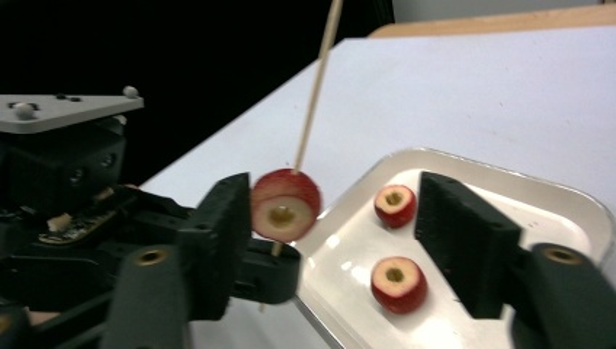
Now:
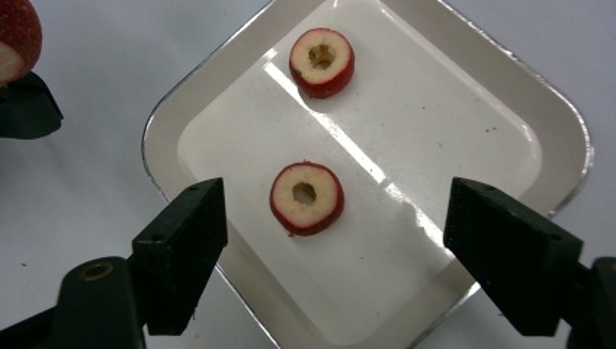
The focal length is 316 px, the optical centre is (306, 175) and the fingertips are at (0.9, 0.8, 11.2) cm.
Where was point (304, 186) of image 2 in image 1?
[393, 271]
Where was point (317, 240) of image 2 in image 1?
[412, 322]
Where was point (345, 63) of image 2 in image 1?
[409, 198]
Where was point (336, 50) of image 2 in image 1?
[403, 194]
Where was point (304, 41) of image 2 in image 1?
[382, 193]
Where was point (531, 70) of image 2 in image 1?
[537, 179]
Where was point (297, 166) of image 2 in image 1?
[386, 259]
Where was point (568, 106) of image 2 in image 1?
[580, 194]
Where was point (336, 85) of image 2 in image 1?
[407, 213]
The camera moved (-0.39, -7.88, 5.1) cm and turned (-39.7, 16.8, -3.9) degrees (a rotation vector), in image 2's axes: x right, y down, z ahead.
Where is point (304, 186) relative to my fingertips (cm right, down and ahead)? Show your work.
In image 1: (393, 271)
Lens distortion: small
Without the rotation = (393, 271) rotated by (39.7, -16.8, 3.9) degrees = (297, 44)
Parallax in y = 44 - 186 = -142 px
Pixels from centre = 44 - 175 = -131 px
Depth = (focal length × move down - pixels from centre × move ahead) / parallax = (316 × (-7.88) - (-131) × 5.1) / (-142) = (-2490.08 - (-668.1)) / (-142) = -1821.98 / (-142) = 12.8 cm
Right of the camera = (x - centre x) × depth / focal length = (304 - 306) × 12.8 / 316 = -0.1 cm
Down from the camera = (y - centre y) × depth / focal length = (186 - 175) × 12.8 / 316 = 0.4 cm
Offset = (right, down, depth) - fingertips = (-0.1, 0.4, 12.8) - (0.9, 0.8, 11.2) = (-1.0, -0.4, 1.6) cm
Between the fingers? no
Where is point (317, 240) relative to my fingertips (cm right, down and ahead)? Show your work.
In image 1: (412, 322)
Lens distortion: small
Without the rotation = (412, 322) rotated by (39.7, -16.8, 3.9) degrees = (307, 92)
Parallax in y = 92 - 240 = -148 px
Pixels from centre = 92 - 175 = -83 px
Depth = (focal length × move down - pixels from centre × move ahead) / parallax = (316 × (-7.88) - (-83) × 5.1) / (-148) = (-2490.08 - (-423.3)) / (-148) = -2066.78 / (-148) = 14.0 cm
Right of the camera = (x - centre x) × depth / focal length = (317 - 306) × 14.0 / 316 = 0.5 cm
Down from the camera = (y - centre y) × depth / focal length = (240 - 175) × 14.0 / 316 = 2.9 cm
Offset = (right, down, depth) - fingertips = (0.5, 2.9, 14.0) - (0.9, 0.8, 11.2) = (-0.4, 2.1, 2.8) cm
Between the fingers? no
